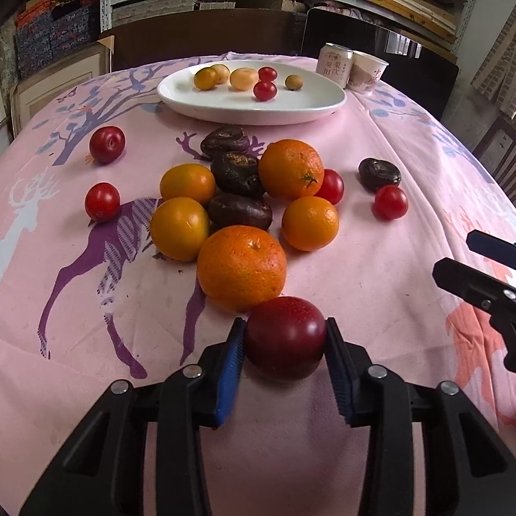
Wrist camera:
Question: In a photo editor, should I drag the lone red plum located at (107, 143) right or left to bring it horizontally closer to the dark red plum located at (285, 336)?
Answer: right

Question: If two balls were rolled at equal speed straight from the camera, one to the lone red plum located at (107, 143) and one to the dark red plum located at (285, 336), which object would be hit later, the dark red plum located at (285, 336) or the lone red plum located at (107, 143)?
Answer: the lone red plum

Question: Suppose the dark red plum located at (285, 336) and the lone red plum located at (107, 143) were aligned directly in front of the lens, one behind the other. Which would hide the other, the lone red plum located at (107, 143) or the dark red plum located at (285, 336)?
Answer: the dark red plum

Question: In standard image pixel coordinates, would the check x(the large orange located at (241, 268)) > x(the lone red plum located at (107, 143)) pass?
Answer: yes

